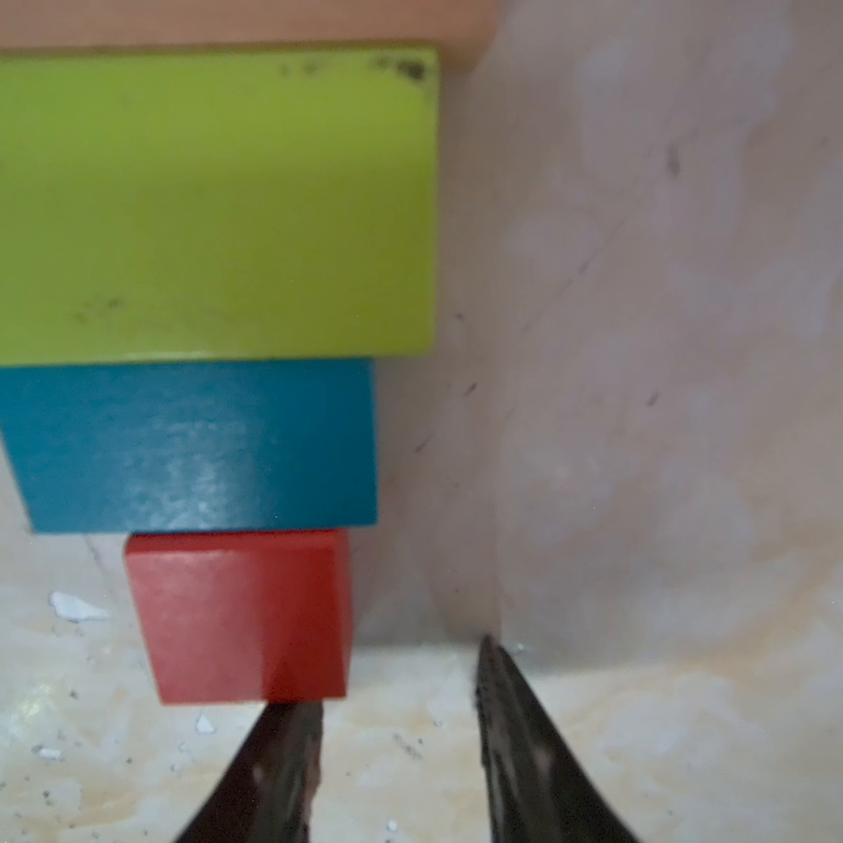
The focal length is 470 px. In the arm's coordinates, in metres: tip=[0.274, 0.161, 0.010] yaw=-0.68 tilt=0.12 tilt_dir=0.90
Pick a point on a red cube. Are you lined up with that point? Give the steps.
Red cube: pixel (246, 617)
Where the gripper would land: (403, 676)
Error right in the image ≈ -0.024 m
Error up in the image ≈ 0.028 m
Image right, in the arm's axes = (cos(yaw), sin(yaw)) = (cos(-0.68), sin(-0.68)) = (0.778, -0.629)
Image up, in the arm's axes = (-sin(yaw), cos(yaw)) = (0.629, 0.778)
Move = error right × image right + error up × image up = -0.024 × (0.778, -0.629) + 0.028 × (0.629, 0.778) = (-0.001, 0.037) m
Target = tip + move = (0.274, 0.161) + (-0.001, 0.037) = (0.273, 0.198) m
Distance to move = √((-0.001)² + 0.037²) = 0.037 m
Lined up (within 0.02 m)? 0.037 ≥ 0.02, so no
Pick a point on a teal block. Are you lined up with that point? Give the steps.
Teal block: pixel (187, 447)
Where the gripper would land: (403, 676)
Error right in the image ≈ -0.029 m
Error up in the image ≈ 0.054 m
Image right, in the arm's axes = (cos(yaw), sin(yaw)) = (cos(-0.68), sin(-0.68)) = (0.778, -0.629)
Image up, in the arm's axes = (-sin(yaw), cos(yaw)) = (0.629, 0.778)
Move = error right × image right + error up × image up = -0.029 × (0.778, -0.629) + 0.054 × (0.629, 0.778) = (0.011, 0.060) m
Target = tip + move = (0.274, 0.161) + (0.011, 0.060) = (0.285, 0.221) m
Distance to move = √(0.011² + 0.060²) = 0.061 m
Lined up (within 0.02 m)? 0.061 ≥ 0.02, so no
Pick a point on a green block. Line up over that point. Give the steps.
Green block: pixel (150, 204)
Where the gripper would land: (403, 676)
Error right in the image ≈ -0.028 m
Error up in the image ≈ 0.081 m
Image right, in the arm's axes = (cos(yaw), sin(yaw)) = (cos(-0.68), sin(-0.68)) = (0.778, -0.629)
Image up, in the arm's axes = (-sin(yaw), cos(yaw)) = (0.629, 0.778)
Move = error right × image right + error up × image up = -0.028 × (0.778, -0.629) + 0.081 × (0.629, 0.778) = (0.029, 0.081) m
Target = tip + move = (0.274, 0.161) + (0.029, 0.081) = (0.303, 0.242) m
Distance to move = √(0.029² + 0.081²) = 0.086 m
Lined up to begin with (within 0.02 m)? 0.086 ≥ 0.02, so no
